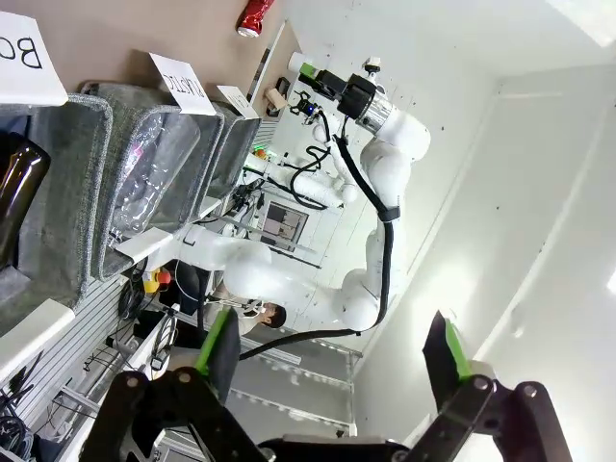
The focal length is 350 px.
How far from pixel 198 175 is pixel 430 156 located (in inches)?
129.35

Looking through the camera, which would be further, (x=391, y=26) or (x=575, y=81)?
(x=391, y=26)

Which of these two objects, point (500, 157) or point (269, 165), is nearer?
point (269, 165)

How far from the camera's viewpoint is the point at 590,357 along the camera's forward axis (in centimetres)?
122.8

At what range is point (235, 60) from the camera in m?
0.756

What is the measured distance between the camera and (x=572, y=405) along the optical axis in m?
1.210

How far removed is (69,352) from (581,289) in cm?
218.7

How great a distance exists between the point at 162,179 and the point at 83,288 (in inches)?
12.40

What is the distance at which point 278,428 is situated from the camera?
284.6 centimetres

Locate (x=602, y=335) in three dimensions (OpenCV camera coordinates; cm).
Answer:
(141.9, 47.9, 120.6)

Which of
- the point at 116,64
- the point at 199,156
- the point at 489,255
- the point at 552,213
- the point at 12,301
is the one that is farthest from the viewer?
the point at 489,255

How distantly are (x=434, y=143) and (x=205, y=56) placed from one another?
3239 mm

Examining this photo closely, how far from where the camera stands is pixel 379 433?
9.395 ft

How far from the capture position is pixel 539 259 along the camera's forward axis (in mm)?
1865

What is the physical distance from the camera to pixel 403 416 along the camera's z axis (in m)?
2.638

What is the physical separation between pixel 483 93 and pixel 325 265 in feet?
8.411

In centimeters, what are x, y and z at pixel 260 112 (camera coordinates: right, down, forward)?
(-28.8, -74.4, 199.5)

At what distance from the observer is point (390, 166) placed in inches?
28.58

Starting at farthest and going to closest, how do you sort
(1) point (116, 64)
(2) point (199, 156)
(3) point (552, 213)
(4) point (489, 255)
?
1. (4) point (489, 255)
2. (3) point (552, 213)
3. (2) point (199, 156)
4. (1) point (116, 64)

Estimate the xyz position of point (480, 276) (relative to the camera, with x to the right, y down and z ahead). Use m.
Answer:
(1.341, 0.315, 2.484)

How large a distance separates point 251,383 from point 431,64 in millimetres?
3671

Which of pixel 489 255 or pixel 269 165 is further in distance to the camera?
pixel 489 255

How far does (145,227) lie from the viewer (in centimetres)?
55.3
